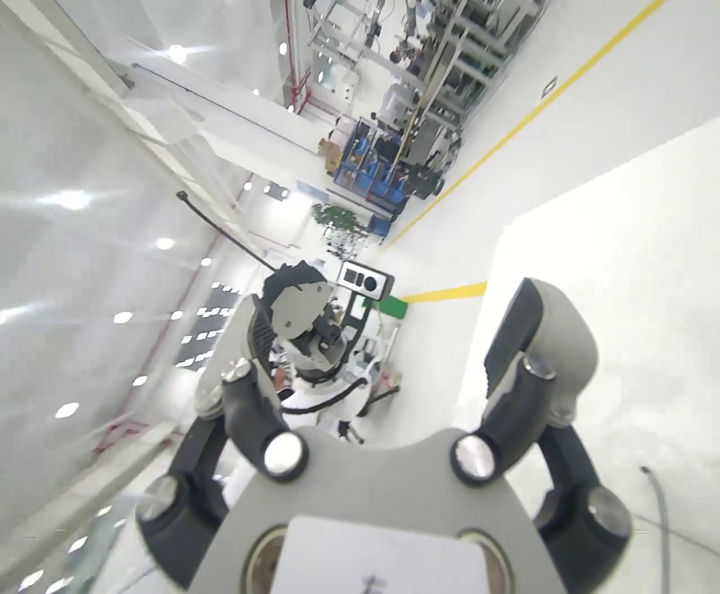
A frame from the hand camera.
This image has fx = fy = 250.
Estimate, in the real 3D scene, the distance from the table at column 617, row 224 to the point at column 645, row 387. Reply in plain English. About 0.21 m, straight-line.
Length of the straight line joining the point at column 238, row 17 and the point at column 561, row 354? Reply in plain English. Roughly 7.60 m.
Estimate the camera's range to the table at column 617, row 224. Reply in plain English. Around 0.33 m.
